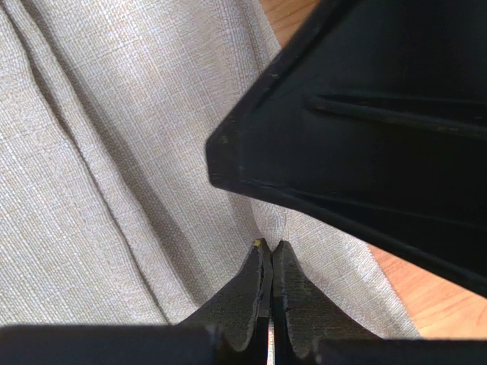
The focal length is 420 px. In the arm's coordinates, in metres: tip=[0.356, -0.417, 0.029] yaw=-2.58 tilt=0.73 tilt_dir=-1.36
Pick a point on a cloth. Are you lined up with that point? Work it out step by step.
Cloth: pixel (57, 75)
Where the gripper would land if lowered straight down: (263, 242)
Error right in the picture ≈ -0.067 m
Error up in the picture ≈ 0.060 m
Picture right, in the arm's axes = (cos(yaw), sin(yaw)) = (cos(-2.58), sin(-2.58)) = (-0.846, -0.533)
Picture up, in the arm's axes = (-sin(yaw), cos(yaw)) = (0.533, -0.846)
Move = error right · picture right + error up · picture up = -0.067 · (-0.846, -0.533) + 0.060 · (0.533, -0.846) = (0.089, -0.015) m
New position = tip + move = (0.356, -0.417) + (0.089, -0.015) = (0.445, -0.432) m
Length of the move = √(0.089² + (-0.015)²) = 0.090 m
Lined up (within 0.02 m)? 0.090 ≥ 0.02, so no
